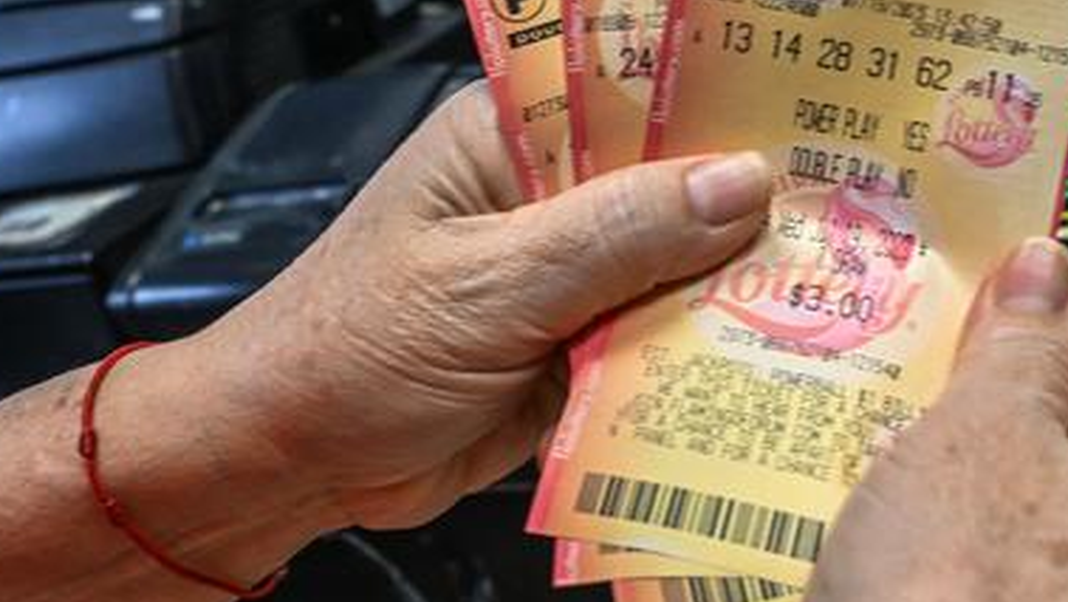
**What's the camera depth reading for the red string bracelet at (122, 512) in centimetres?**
Close to 38.7 cm.

